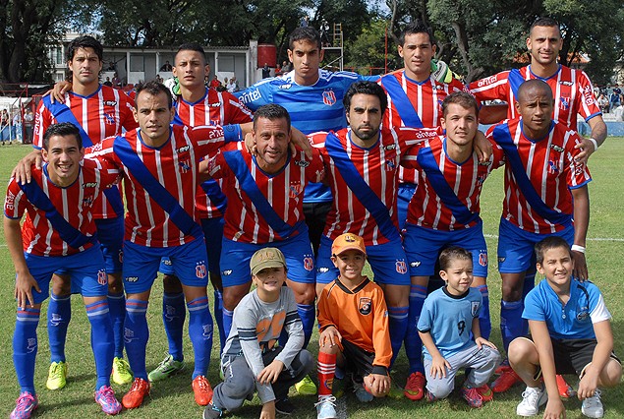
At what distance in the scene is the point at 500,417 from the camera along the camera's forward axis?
407cm

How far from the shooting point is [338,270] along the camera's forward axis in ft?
15.3

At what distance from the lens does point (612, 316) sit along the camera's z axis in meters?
5.84

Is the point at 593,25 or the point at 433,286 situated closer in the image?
the point at 433,286

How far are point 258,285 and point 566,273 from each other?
5.96ft

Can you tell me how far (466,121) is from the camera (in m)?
4.41

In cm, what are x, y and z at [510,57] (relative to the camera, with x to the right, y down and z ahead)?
(1068, -817, 3744)

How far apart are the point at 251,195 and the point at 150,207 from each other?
2.11 feet

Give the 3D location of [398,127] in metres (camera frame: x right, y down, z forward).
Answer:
(0.63, -0.60, 5.09)

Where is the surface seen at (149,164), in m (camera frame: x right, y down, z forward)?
(-1.02, -0.28, 4.38)

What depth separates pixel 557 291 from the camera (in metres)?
4.13

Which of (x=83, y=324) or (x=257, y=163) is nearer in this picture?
(x=257, y=163)

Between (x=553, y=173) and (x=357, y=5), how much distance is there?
1713 inches

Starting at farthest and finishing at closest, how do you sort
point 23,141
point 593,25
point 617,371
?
point 593,25, point 23,141, point 617,371

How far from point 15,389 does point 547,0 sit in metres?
35.2

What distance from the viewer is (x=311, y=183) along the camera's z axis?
5.07 m

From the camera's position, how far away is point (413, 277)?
4762 mm

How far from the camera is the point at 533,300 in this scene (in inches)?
162

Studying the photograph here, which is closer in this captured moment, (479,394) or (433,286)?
(479,394)

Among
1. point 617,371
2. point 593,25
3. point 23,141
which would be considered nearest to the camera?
point 617,371

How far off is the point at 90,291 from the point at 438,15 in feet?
119

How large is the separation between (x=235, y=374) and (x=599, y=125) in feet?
10.3

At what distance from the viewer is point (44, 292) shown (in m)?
4.30
